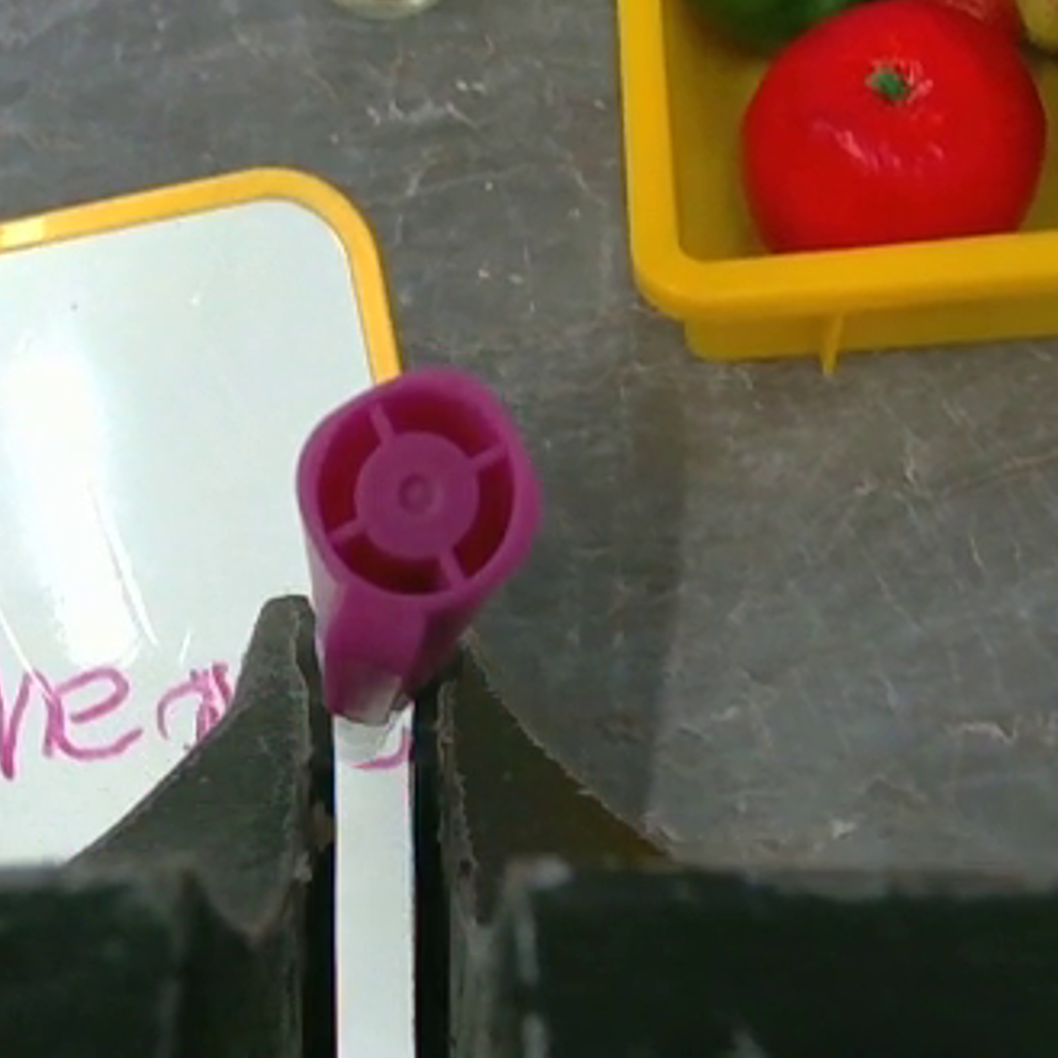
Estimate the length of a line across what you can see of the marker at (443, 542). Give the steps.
Physical span ≈ 1.3 cm
Opposite edges: (309, 559), (532, 531)
Span in the image = √((532 − 309)² + (559 − 531)²) = 225 px
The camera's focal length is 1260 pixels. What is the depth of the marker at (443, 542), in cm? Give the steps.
Depth = focal length × physical span ÷ span in the image = 1260 × 1.3 ÷ 225 = 7.3 cm
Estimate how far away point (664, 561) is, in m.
0.34
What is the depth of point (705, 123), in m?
0.39
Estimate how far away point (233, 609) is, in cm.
25.7
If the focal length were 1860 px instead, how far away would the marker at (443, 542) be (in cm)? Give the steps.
Depth = focal length × physical span ÷ span in the image = 1860 × 1.3 ÷ 225 = 10.7 cm
